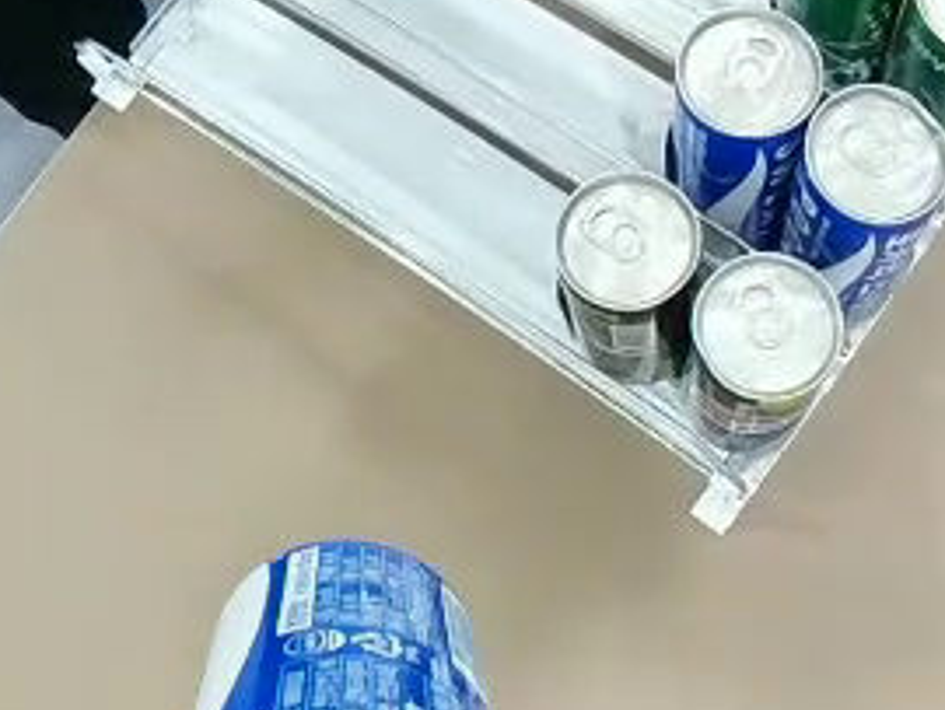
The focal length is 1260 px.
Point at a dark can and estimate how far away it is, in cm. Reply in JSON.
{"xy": [631, 243], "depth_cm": 42.1}
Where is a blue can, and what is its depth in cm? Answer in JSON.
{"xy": [747, 71], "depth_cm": 40.1}
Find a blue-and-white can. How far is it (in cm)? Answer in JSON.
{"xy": [880, 159], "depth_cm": 38.7}
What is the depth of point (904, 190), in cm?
38.4
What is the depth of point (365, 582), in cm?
19.5
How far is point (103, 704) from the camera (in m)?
0.580
